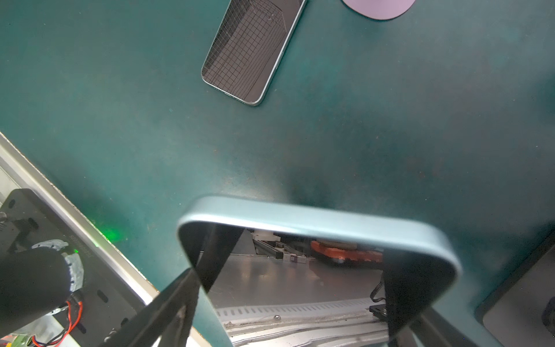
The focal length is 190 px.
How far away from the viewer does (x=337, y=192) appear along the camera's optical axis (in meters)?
0.192

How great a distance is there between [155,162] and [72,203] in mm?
110

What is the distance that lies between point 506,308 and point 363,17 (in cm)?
28.2

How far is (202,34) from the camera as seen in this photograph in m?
0.211

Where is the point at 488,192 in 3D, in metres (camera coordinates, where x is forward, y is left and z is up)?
(0.180, -0.185, -0.022)

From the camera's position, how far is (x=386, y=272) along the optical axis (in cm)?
7.3

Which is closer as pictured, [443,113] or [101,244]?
[443,113]

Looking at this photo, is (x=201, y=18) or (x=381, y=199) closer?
(x=381, y=199)

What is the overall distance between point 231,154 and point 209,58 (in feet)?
0.317

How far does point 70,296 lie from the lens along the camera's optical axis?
195 mm

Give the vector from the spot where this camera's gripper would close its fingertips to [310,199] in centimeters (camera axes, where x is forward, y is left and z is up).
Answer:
(10.1, -2.4, 2.1)

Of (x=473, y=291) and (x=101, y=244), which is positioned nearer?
(x=473, y=291)

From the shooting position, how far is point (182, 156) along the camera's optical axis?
0.209 metres

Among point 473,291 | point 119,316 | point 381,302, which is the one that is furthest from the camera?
point 119,316

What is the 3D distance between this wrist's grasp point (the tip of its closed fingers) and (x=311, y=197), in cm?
10.6

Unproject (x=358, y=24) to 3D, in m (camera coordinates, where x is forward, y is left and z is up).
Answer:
(0.195, -0.071, 0.134)

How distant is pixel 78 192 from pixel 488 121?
16.93 inches

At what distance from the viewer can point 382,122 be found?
190 mm

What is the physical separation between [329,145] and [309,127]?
0.086ft

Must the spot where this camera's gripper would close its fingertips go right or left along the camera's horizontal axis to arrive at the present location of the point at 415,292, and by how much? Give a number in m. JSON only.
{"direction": "right", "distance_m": 0.039}

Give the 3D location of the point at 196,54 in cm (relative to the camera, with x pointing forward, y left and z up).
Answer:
(21.1, 9.9, 11.5)

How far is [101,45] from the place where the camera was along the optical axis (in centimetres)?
22.2

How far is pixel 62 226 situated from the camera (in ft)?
0.706

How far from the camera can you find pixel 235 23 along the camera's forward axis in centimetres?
20.2

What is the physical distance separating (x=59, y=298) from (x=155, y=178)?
13.0 centimetres

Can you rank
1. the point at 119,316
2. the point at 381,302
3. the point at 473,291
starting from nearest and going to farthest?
the point at 381,302
the point at 473,291
the point at 119,316

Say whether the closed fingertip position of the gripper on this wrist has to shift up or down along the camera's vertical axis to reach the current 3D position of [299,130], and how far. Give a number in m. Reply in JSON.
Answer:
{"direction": "up", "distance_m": 0.085}
